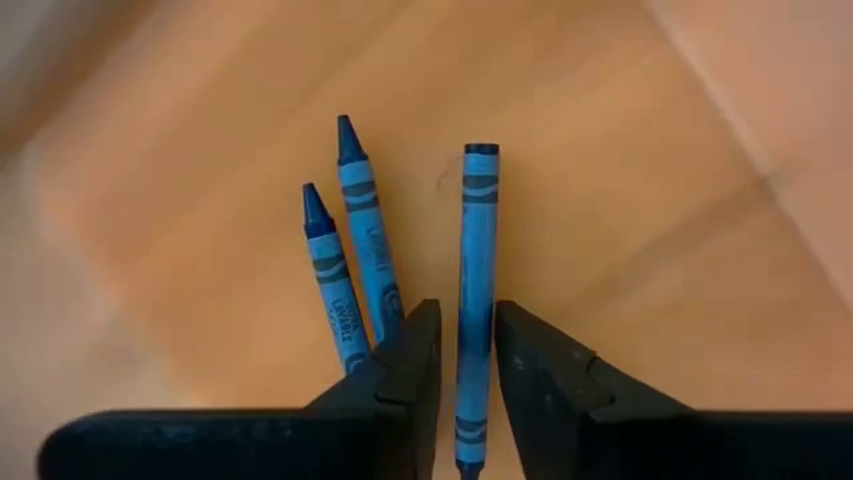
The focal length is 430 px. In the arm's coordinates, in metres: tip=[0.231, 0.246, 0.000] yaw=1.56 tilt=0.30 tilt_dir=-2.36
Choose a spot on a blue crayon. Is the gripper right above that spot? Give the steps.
Blue crayon: pixel (321, 232)
Where the gripper would land: (470, 319)
Offset right in the picture ≈ -0.037 m
Offset up in the picture ≈ 0.022 m
Picture right, in the arm's axes = (cos(yaw), sin(yaw)) = (cos(1.56), sin(1.56)) = (0.011, 1.000)
Picture up, in the arm's axes = (-sin(yaw), cos(yaw)) = (-1.000, 0.011)
Move = offset right × picture right + offset up × picture up = -0.037 × (0.011, 1.000) + 0.022 × (-1.000, 0.011) = (-0.022, -0.037) m
New position = tip + move = (0.231, 0.246) + (-0.022, -0.037) = (0.209, 0.209) m
Length of the move = √((-0.022)² + (-0.037)²) = 0.043 m
Lined up (within 0.02 m)? 0.043 ≥ 0.02, so no
